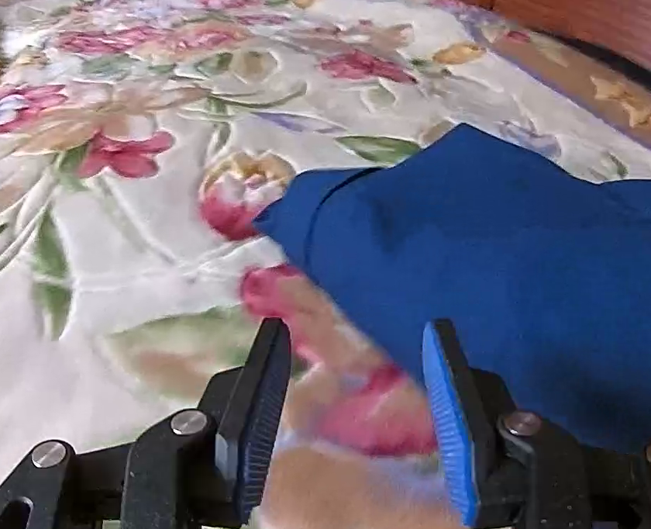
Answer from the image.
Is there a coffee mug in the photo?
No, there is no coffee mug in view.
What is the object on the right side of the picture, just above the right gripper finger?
A piece of blue cloth
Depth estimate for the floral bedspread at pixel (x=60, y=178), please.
About 37.4 cm
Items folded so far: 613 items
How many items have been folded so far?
613 items
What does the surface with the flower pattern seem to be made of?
Soft fabric
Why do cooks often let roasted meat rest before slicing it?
Resting helps the meat keep more of its juices when it is cut.
